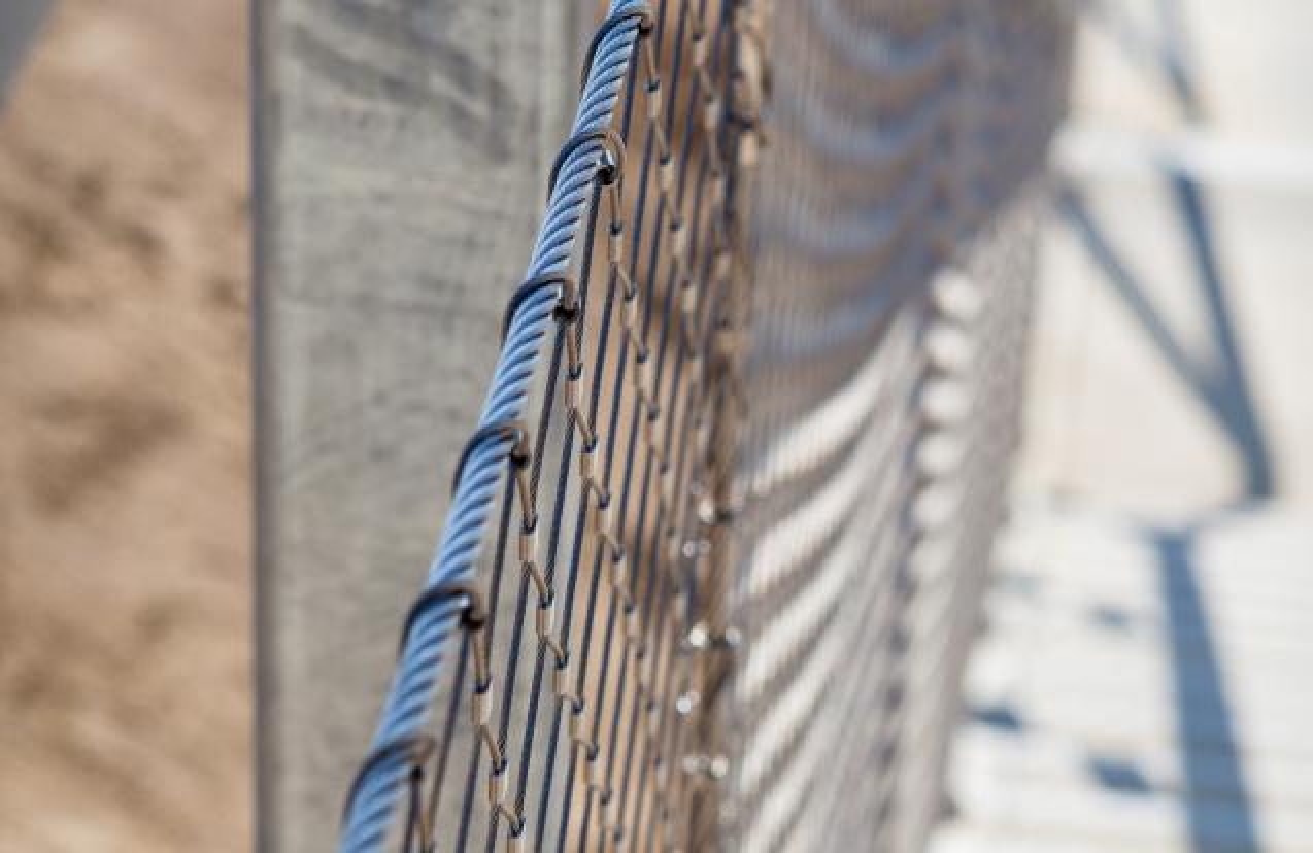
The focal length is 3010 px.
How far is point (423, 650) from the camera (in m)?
0.518
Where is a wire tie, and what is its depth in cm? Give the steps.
Location: (386, 755)
Opposite edges: (343, 808), (431, 736)
Size in pixels = sqrt((431 - 343)**2 + (808 - 736)**2) = 114 px
True size ~ 1.9 cm
Distance from the camera = focal length * true size / size in pixels = 3010 * 1.9 / 114 = 50.2 cm
